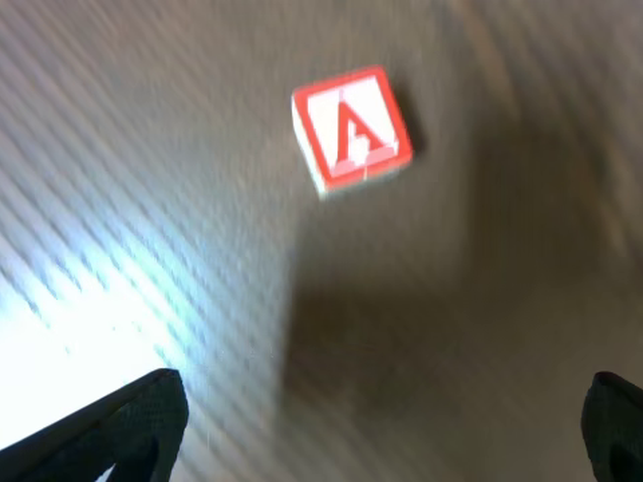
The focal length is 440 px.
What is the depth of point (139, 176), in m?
0.147
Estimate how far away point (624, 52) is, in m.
0.180
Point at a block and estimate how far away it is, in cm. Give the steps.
Location: (348, 125)
Endpoints: (333, 78), (367, 180)
Span in the image = √((367 − 333)² + (180 − 78)²) = 108 px
True span ≈ 3.2 cm
Depth = focal length × true span ÷ span in the image = 440 × 3.2 ÷ 108 = 13.0 cm
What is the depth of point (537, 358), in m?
0.174
